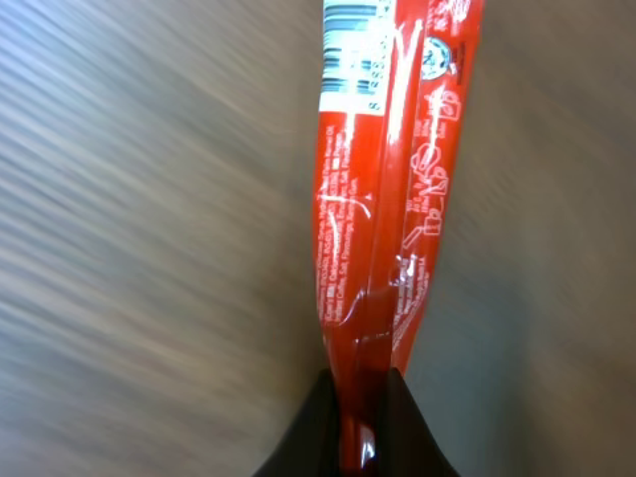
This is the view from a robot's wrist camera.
Estimate the distance between the camera and point [31, 228]. 3.4 inches.
How far into the scene is point [518, 155], counting from the camera? 4.1 inches.
what depth is point [616, 362] at 4.6 inches.
Point [349, 406] closer than point [554, 370]? True or false? True.
What's the spatial distance between point [31, 228] and point [410, 37]? 3.2 inches.
In this picture, how far from the camera is point [119, 428]? 3.7 inches.
